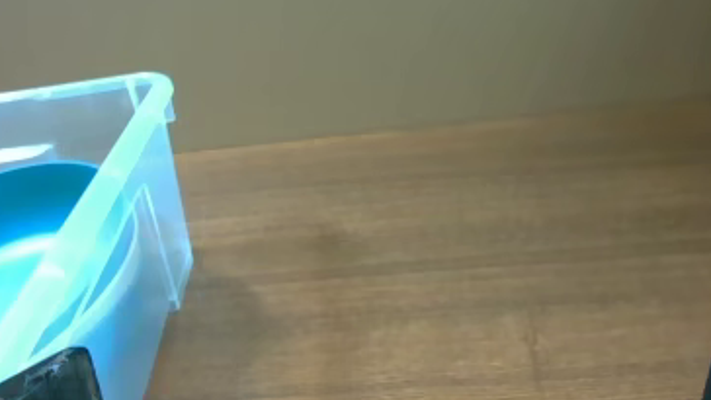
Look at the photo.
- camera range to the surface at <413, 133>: 62.0 cm
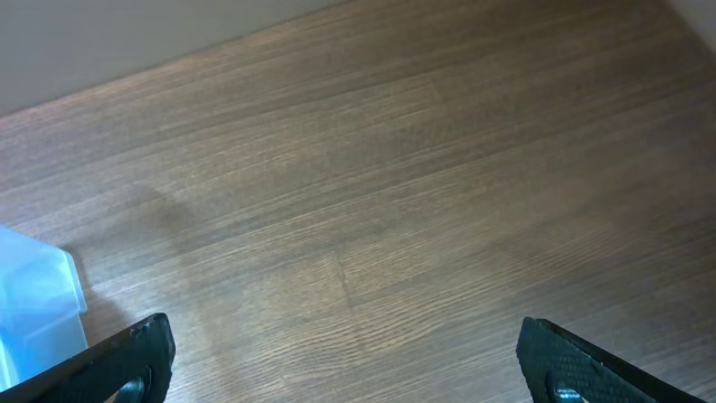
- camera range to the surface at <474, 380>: 30.7 cm
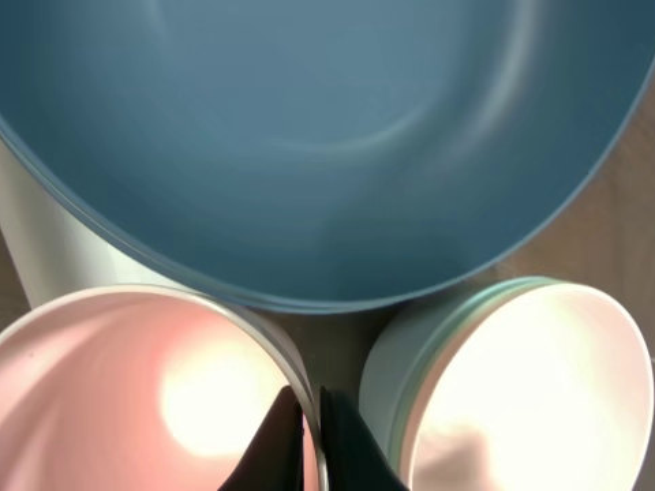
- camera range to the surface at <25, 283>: 15.2 cm
